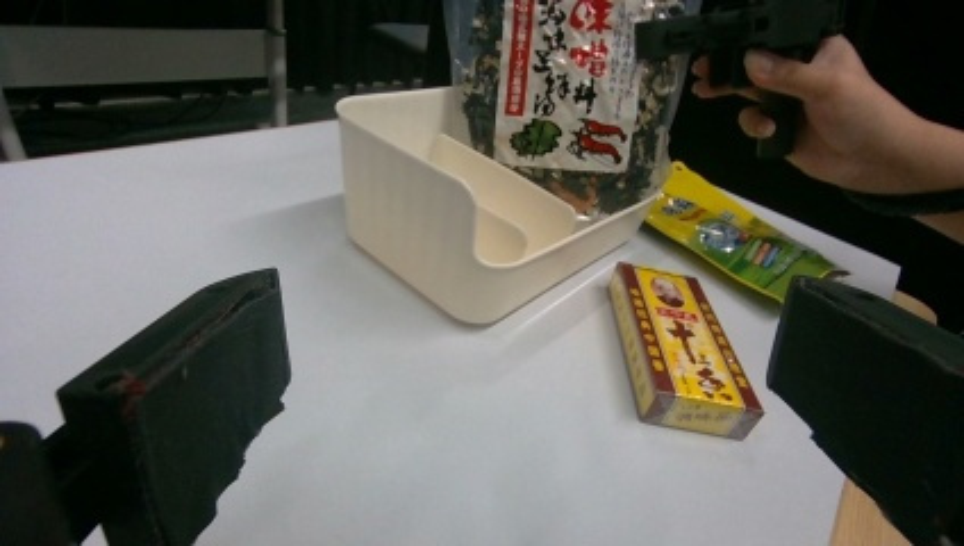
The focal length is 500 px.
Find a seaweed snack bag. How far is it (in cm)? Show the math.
Position in the image: (567, 103)
Edges: (462, 110), (671, 110)
Span in the image = 671 - 462 = 209 px
Physical span ~ 15.1 cm
Distance = focal length * physical span / span in the image = 500 * 15.1 / 209 = 36.1 cm
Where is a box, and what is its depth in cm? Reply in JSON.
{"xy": [694, 392], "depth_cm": 25.0}
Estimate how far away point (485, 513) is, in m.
0.201
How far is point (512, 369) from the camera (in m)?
0.270
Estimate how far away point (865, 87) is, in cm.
32.0
